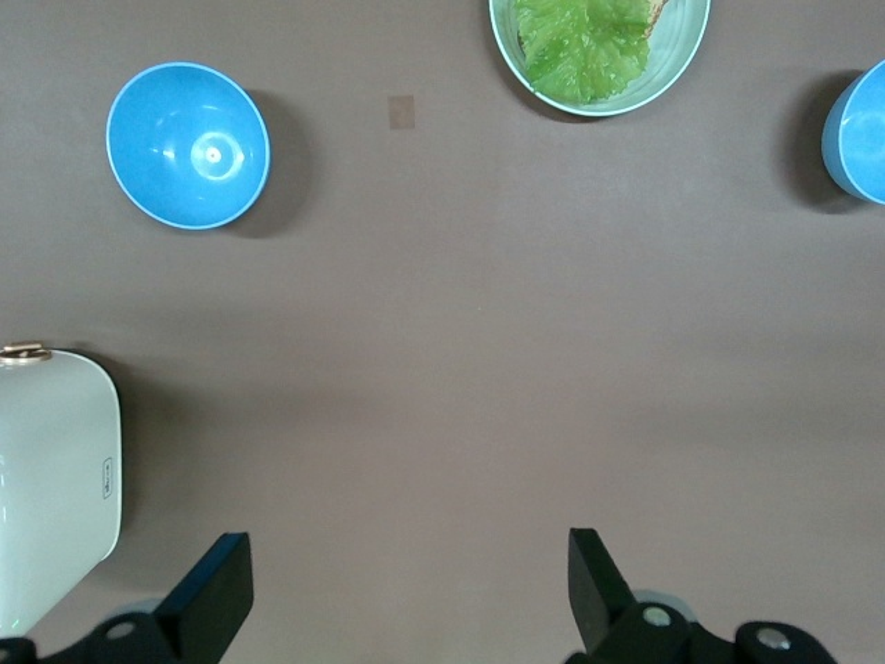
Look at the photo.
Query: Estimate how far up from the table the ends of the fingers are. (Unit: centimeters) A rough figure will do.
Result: 39
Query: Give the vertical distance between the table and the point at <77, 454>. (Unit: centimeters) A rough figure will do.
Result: 9
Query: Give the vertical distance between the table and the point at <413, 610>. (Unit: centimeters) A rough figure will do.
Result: 0
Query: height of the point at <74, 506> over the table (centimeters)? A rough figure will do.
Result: 9
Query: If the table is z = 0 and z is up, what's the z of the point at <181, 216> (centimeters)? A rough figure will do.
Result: 4
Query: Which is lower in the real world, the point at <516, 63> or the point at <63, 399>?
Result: point at <516, 63>
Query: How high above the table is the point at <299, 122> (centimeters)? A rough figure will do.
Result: 0
